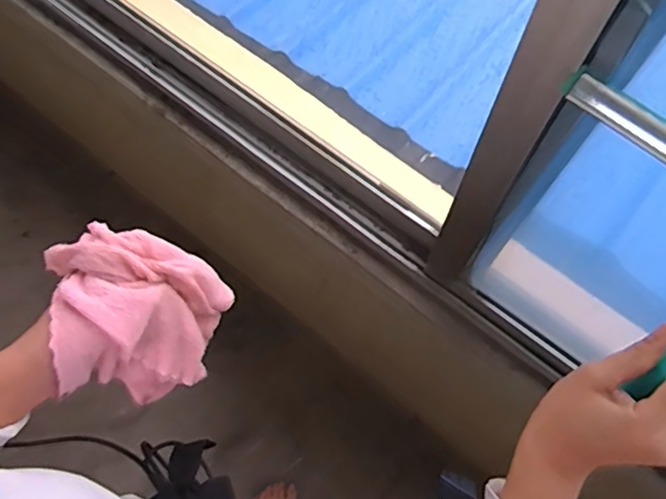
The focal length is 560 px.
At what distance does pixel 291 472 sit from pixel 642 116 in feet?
4.369

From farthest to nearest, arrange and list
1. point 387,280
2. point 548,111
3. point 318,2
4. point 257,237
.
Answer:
point 318,2 > point 257,237 > point 387,280 > point 548,111

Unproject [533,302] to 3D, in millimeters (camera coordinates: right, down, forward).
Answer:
(259, 68, 713)

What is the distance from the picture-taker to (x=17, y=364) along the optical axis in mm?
429

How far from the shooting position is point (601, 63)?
33.4 centimetres

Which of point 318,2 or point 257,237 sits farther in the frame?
point 318,2

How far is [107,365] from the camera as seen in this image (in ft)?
1.530

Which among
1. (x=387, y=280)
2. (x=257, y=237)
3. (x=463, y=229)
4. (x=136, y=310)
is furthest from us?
(x=257, y=237)

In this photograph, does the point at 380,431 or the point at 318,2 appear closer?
the point at 380,431

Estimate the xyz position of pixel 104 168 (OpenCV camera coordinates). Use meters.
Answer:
(-0.664, -0.236, 1.667)

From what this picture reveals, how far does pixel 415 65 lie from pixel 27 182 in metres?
1.179

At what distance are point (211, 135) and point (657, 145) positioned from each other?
0.656 m

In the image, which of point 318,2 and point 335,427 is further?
point 318,2

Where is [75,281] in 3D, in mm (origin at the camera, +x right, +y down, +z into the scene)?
(-204, 25, 456)

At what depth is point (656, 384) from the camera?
1.169ft

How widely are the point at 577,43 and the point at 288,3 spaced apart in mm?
1558

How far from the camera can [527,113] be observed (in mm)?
387

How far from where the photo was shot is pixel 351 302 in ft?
3.532

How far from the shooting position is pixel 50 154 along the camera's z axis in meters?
1.697

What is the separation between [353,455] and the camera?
145.8 centimetres

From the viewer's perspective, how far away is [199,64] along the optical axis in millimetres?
829

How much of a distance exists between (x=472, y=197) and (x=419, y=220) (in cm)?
22.7

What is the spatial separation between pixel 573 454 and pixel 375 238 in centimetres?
44.7
